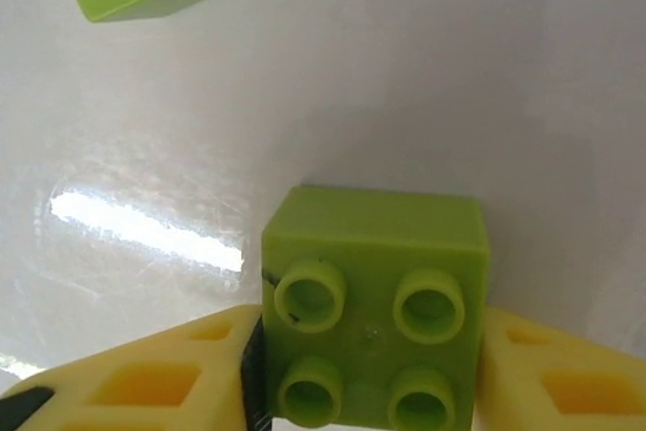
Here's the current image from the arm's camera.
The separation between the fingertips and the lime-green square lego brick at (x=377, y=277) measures 2.2 cm.
